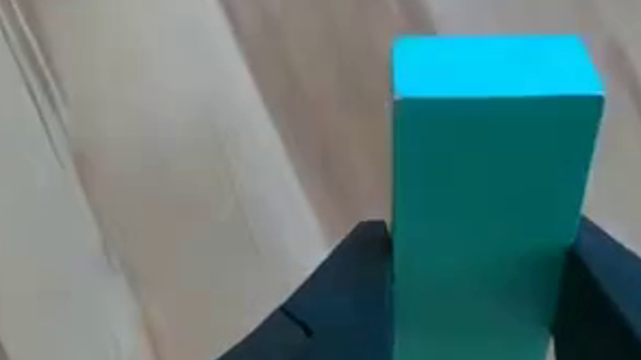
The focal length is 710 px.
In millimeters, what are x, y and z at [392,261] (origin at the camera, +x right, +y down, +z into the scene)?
(10, 10, 92)

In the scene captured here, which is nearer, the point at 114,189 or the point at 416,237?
the point at 416,237

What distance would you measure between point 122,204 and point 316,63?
0.058 m

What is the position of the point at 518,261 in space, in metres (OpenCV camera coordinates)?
(0.026, 0.011, 0.090)

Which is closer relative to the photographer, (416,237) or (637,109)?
(416,237)

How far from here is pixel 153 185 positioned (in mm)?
171

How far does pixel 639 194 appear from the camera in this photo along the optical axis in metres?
0.147

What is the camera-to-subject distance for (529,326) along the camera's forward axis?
97 mm

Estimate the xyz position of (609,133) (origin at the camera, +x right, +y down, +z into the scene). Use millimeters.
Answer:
(62, -10, 145)

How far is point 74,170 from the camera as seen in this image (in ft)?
0.571

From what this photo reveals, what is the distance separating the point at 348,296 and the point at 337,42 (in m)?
0.086

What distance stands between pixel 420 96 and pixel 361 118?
79 mm

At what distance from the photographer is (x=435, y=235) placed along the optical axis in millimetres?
89

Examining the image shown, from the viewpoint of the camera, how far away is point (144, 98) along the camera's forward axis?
6.55 inches

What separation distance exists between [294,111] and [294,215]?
2.4 cm

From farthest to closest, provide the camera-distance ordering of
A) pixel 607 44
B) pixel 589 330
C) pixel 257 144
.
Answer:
1. pixel 257 144
2. pixel 607 44
3. pixel 589 330

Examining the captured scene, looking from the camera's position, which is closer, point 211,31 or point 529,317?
point 529,317

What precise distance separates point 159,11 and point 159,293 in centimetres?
6.7

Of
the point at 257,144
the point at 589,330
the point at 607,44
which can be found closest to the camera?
the point at 589,330

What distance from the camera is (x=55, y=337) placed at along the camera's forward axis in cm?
18.5

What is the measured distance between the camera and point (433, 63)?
82 millimetres

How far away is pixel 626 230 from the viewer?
0.149 m

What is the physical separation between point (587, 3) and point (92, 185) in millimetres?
121
